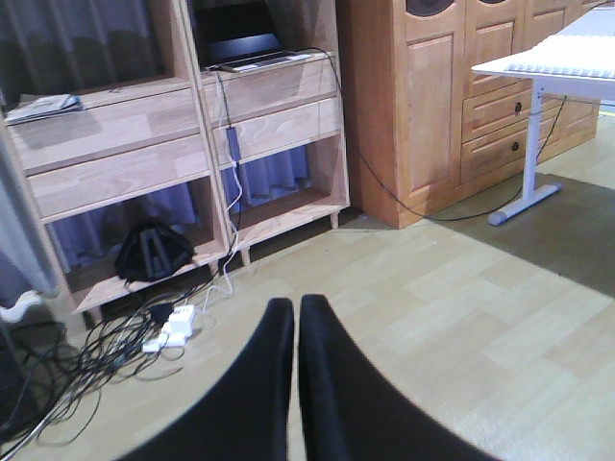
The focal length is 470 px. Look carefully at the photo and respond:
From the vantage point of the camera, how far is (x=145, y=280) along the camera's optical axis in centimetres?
172.7

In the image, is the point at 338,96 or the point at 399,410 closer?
the point at 399,410

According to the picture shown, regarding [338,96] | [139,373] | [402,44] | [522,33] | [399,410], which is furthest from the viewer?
[522,33]

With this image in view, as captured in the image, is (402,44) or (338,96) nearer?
(402,44)

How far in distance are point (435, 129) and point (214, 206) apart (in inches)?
38.64

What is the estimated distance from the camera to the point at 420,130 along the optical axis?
6.486ft

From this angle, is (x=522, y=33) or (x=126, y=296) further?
(x=522, y=33)

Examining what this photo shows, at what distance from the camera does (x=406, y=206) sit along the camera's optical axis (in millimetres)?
2080

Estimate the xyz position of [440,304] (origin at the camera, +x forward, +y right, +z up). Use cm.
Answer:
(160.5, 48.0, -31.8)

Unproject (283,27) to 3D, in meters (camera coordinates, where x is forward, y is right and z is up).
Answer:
(2.046, -0.058, 0.784)

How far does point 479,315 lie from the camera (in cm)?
153.5

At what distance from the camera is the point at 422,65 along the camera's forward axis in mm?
1867

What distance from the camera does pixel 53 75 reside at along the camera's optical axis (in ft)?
5.536

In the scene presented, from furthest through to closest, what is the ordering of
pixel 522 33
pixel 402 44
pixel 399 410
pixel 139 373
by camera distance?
pixel 522 33
pixel 402 44
pixel 139 373
pixel 399 410

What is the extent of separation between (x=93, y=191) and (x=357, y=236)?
1.089 metres

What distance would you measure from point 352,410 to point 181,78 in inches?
67.38

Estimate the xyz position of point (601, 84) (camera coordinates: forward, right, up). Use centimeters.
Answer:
(152.4, 96.2, 39.8)

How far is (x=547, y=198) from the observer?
219.3 cm

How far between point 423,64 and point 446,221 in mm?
689

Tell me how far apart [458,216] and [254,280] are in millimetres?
967

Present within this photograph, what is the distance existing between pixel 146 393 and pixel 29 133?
82.9 centimetres

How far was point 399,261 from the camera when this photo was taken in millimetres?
1873

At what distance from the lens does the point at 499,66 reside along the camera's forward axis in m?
1.776
